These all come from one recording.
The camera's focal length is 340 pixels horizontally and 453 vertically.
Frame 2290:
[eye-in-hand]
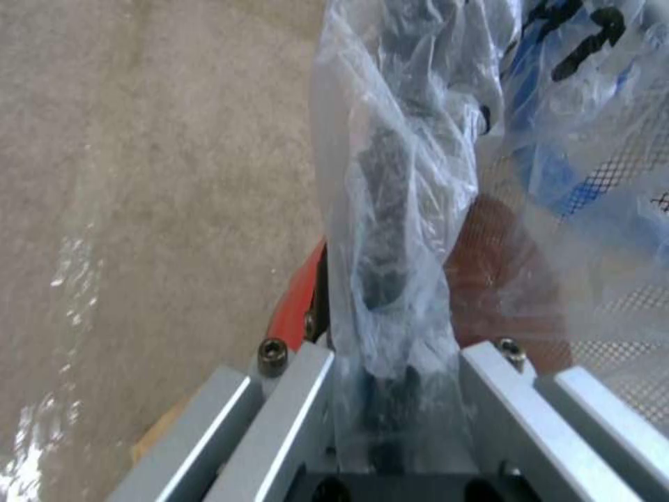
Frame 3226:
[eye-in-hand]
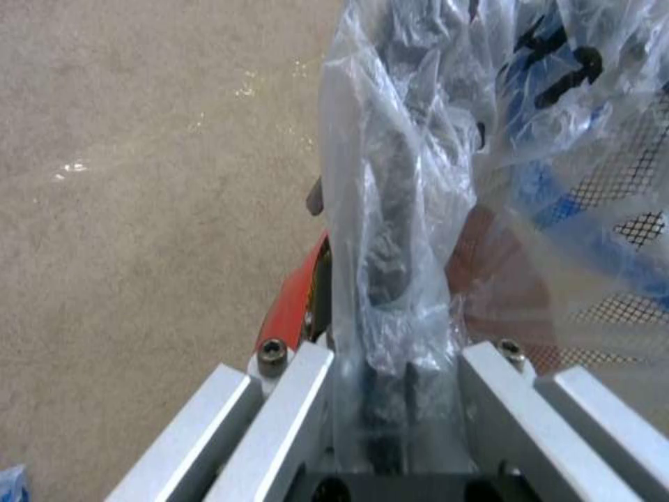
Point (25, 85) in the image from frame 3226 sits 44.0 centimetres from the camera.
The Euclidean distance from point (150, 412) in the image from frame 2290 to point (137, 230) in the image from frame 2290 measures 17.2 centimetres.
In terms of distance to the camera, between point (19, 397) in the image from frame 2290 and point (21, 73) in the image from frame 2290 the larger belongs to point (21, 73) in the image from frame 2290.
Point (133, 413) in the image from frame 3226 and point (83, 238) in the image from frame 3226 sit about 16.6 centimetres from each other.
